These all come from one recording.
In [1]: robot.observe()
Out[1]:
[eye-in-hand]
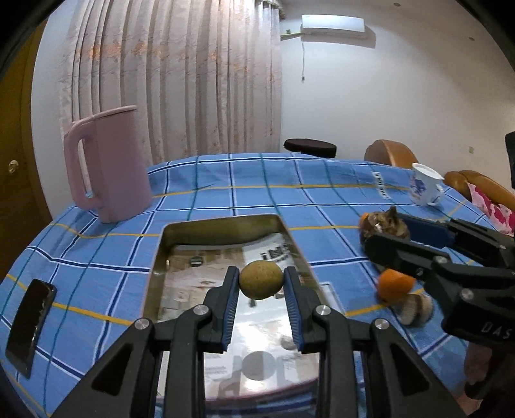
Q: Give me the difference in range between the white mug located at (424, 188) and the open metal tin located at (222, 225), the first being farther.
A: About 5.4 inches.
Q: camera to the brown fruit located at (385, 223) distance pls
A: About 4.2 inches.
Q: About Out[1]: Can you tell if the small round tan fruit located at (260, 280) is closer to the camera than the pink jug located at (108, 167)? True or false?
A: True.
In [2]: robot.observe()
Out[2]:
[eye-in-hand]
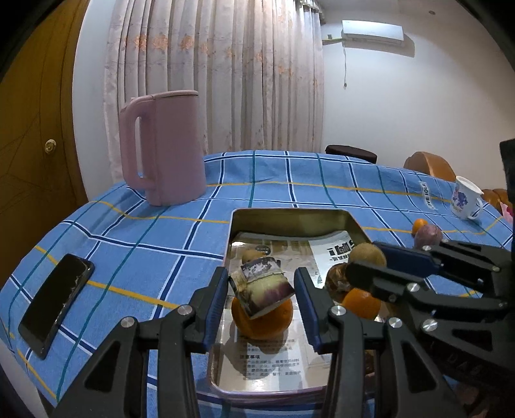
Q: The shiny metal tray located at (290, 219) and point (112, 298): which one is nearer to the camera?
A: Point (112, 298).
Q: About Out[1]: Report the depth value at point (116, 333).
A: About 5.3 inches.
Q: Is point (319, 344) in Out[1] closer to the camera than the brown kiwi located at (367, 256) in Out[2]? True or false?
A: True.
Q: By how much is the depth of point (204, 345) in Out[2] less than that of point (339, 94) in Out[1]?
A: 76.7 inches.
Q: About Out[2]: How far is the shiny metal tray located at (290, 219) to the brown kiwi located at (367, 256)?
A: About 5.5 inches.
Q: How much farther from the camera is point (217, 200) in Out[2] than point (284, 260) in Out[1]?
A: 5.2 inches.
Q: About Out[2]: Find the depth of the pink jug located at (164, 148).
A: About 11.9 inches.
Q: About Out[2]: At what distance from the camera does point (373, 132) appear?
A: About 81.7 inches.
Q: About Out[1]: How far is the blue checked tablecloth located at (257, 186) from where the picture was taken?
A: About 16.9 inches.
